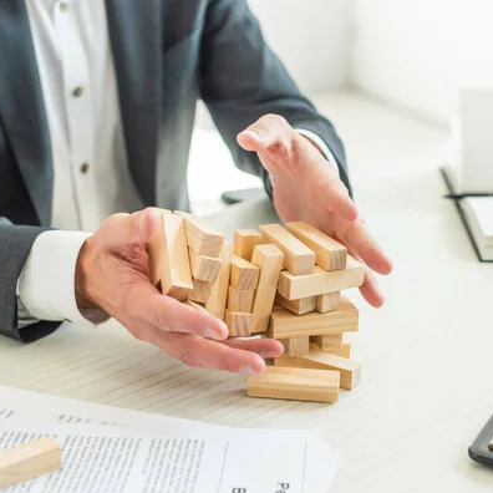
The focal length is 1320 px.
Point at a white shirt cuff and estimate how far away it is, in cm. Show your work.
Location: (52, 278)
Edge pixels: (50, 320), (55, 230)
Size in the image = sqrt((55 - 50)^2 + (320 - 230)^2) = 90 px
Real size: about 7.6 cm
Distance from the camera = focal length * real size / size in the image = 1320 * 7.6 / 90 = 111.5 cm
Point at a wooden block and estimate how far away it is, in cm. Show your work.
Location: (295, 385)
Edge pixels: (248, 382), (338, 386)
Size in the image = sqrt((338 - 248)^2 + (386 - 382)^2) = 90 px
Real size: about 7.0 cm
Distance from the camera = focal length * real size / size in the image = 1320 * 7.0 / 90 = 102.7 cm
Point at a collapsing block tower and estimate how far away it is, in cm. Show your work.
Location: (270, 296)
Edge pixels: (161, 214), (360, 369)
Size in the image = sqrt((360 - 161)^2 + (369 - 214)^2) = 252 px
Real size: about 20.1 cm
Distance from the camera = focal length * real size / size in the image = 1320 * 20.1 / 252 = 105.3 cm
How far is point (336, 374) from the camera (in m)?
1.039
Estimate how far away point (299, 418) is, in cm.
101.0
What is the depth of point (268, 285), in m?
1.052
